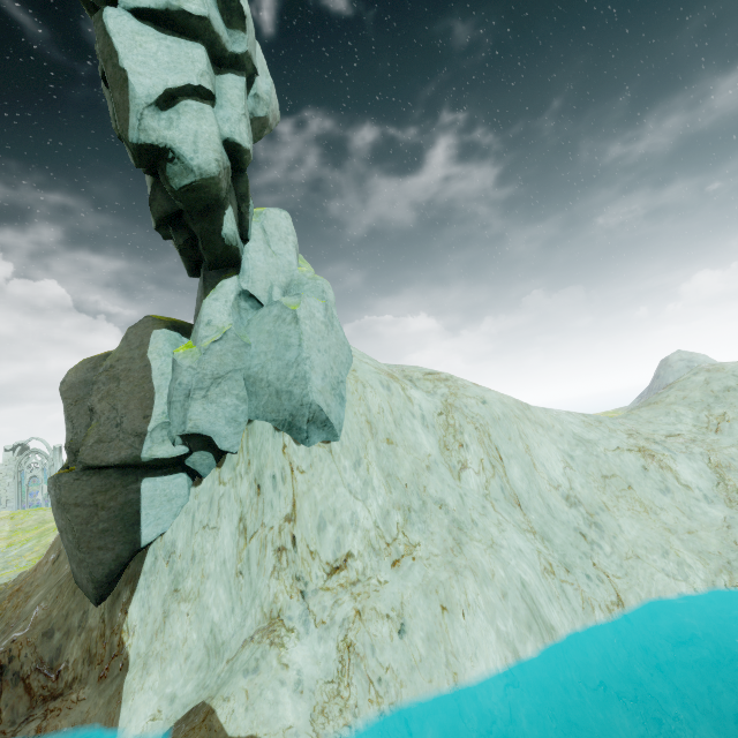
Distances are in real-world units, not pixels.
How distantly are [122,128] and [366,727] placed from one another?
19.5m

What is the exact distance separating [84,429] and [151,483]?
13.1 ft

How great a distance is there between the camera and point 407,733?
9852 millimetres

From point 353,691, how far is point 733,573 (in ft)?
44.7

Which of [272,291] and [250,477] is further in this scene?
[272,291]

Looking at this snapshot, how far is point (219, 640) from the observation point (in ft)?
41.3

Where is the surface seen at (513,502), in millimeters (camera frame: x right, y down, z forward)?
(5892, 5423, 15023)

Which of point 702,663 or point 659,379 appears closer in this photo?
point 702,663

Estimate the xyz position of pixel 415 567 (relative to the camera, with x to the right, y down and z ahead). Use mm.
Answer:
(1607, 6844, 12695)

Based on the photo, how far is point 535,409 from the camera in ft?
61.6

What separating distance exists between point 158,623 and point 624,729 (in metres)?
15.2

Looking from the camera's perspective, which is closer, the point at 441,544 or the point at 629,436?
the point at 441,544

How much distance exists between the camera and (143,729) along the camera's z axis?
36.5 ft

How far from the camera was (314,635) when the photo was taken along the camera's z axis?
11609 mm

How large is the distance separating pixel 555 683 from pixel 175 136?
21.3m

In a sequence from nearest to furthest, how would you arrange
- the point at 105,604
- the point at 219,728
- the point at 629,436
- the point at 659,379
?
1. the point at 219,728
2. the point at 105,604
3. the point at 629,436
4. the point at 659,379

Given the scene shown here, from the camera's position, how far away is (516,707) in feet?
34.2

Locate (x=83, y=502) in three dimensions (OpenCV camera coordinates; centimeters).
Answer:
(-1120, 523, 1448)

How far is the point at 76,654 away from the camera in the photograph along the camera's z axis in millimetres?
13492

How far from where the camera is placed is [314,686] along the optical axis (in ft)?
34.4

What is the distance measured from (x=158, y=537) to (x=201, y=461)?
3384mm

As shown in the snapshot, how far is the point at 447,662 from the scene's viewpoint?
1097cm

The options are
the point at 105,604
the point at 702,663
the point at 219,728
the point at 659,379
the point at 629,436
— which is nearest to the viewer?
the point at 219,728
